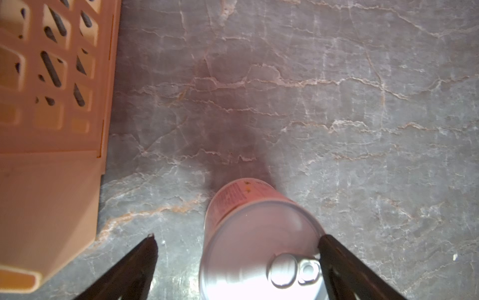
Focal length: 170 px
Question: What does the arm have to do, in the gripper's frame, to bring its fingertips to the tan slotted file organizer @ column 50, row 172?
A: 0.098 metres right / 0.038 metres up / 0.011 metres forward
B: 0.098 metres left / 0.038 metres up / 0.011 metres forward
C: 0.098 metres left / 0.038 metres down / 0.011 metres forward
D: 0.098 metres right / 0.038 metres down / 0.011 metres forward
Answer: B

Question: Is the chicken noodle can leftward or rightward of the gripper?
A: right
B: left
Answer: A

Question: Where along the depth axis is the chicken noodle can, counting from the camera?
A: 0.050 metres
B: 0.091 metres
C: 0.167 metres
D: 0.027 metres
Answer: B

